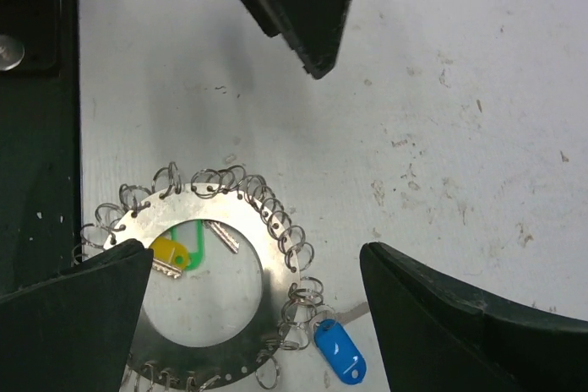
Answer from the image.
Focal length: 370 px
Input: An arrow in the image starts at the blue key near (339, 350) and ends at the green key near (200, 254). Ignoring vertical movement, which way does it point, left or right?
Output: left
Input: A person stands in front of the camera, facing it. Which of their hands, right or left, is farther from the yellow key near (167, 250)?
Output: left
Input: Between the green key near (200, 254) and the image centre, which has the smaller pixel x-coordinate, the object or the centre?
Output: the object
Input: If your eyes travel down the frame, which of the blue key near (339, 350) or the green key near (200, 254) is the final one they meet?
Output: the blue key
